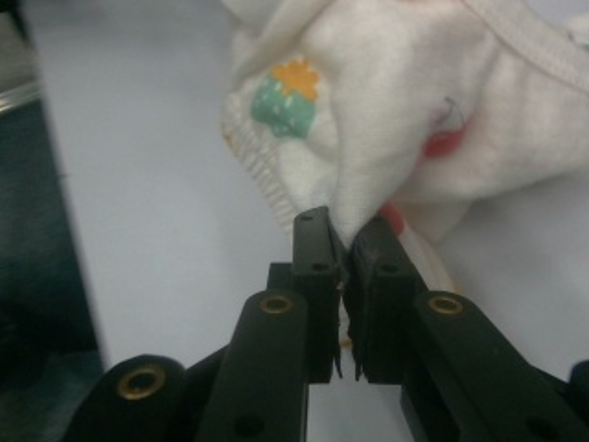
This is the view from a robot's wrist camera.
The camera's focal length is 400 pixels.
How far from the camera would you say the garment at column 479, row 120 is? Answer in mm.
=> about 112 mm
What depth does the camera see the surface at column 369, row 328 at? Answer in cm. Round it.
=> about 8 cm
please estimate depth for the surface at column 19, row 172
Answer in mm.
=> about 280 mm
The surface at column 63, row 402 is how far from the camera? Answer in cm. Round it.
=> about 24 cm
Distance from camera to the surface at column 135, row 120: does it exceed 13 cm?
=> yep
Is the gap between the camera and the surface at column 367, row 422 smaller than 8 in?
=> yep
